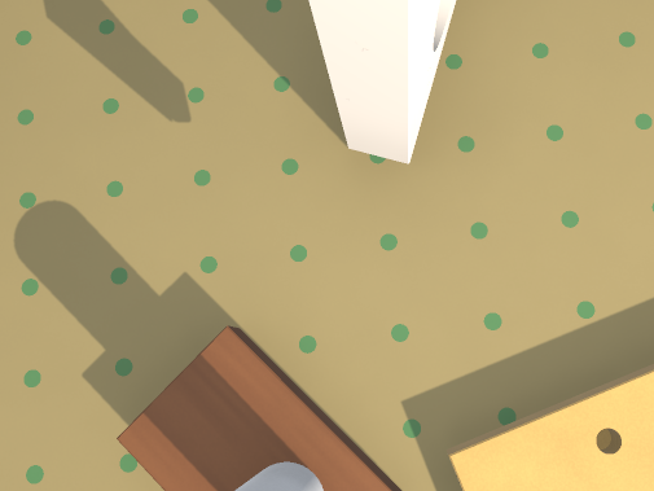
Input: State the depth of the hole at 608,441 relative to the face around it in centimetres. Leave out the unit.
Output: 1
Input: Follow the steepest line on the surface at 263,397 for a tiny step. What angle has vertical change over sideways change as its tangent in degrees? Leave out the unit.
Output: 0
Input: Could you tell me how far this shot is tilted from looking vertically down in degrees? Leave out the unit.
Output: 13
